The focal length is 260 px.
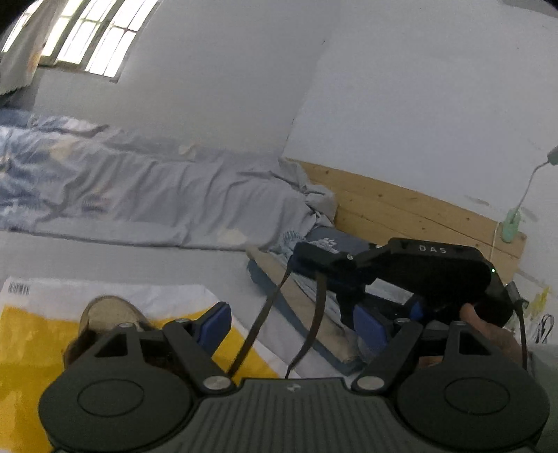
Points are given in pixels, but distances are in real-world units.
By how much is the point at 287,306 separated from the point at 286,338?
0.263 ft

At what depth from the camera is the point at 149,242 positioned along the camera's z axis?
0.580 m

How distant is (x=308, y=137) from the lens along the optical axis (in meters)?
1.548

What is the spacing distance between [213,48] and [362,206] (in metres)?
1.219

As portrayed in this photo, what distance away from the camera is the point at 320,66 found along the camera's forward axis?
1538 mm

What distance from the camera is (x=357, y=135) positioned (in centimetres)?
130.7

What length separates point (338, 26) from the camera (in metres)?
1.454

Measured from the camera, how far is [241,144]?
1472mm

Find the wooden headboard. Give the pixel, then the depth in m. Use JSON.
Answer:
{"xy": [401, 209], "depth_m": 1.058}

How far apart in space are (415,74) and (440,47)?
0.263 metres

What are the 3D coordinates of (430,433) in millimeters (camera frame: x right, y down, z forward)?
(29, 40, 39)

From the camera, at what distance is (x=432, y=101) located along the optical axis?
3.331 feet

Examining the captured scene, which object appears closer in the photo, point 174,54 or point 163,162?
point 163,162

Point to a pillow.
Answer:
[314, 299]

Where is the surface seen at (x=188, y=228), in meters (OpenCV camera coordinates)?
(-0.327, -0.050, 0.769)

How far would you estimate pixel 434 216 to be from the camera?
95.1 cm

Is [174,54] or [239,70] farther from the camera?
[239,70]

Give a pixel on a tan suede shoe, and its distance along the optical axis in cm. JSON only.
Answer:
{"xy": [105, 317], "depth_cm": 21.9}

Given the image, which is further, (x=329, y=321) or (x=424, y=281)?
(x=329, y=321)

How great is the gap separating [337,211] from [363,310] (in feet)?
3.859
